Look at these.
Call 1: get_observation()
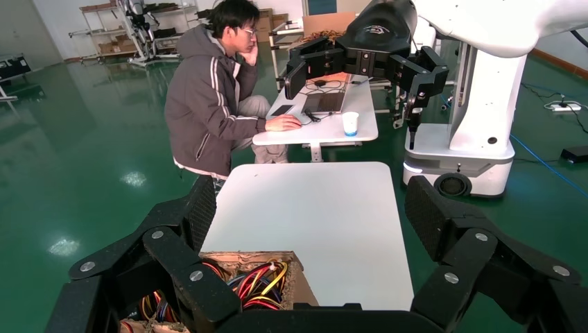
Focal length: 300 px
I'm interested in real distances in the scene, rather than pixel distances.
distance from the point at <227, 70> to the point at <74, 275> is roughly 126.2 centimetres
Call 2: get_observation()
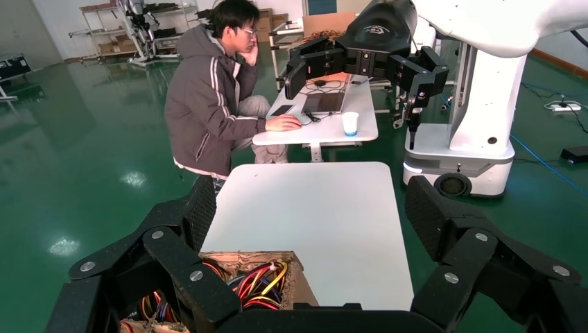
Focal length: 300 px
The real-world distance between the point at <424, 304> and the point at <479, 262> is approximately 2.8 centimetres.
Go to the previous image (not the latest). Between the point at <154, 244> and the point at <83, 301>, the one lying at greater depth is the point at <154, 244>.
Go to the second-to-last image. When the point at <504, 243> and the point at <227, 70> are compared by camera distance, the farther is the point at <227, 70>.
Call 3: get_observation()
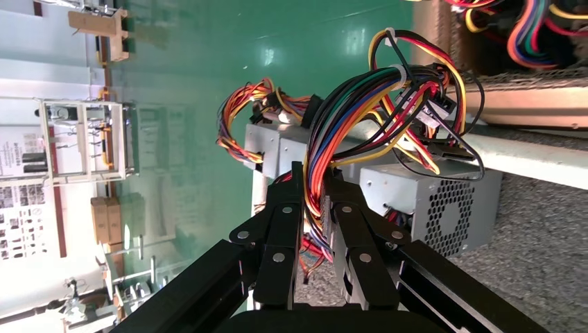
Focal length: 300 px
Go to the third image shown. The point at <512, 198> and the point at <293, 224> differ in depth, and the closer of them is the point at <293, 224>.
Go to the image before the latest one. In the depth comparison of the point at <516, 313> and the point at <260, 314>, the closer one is the point at <260, 314>.
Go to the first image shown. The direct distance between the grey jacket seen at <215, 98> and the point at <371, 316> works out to 122.1 centimetres.
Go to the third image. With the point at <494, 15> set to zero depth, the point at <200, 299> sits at -17.6 centimetres.
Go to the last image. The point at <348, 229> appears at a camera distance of 11.3 centimetres.
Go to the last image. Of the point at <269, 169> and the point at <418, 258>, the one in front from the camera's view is the point at <418, 258>.
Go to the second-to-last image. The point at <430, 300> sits 7.6 centimetres from the camera.
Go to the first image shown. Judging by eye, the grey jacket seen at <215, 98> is 120.0 centimetres from the camera.
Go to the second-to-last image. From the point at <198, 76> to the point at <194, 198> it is 117.1 centimetres.
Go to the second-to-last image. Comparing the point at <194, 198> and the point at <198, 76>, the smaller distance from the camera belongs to the point at <194, 198>.
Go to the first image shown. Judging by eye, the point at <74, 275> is 8.8 centimetres from the camera.
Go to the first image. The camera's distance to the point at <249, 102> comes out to 144.1 centimetres.
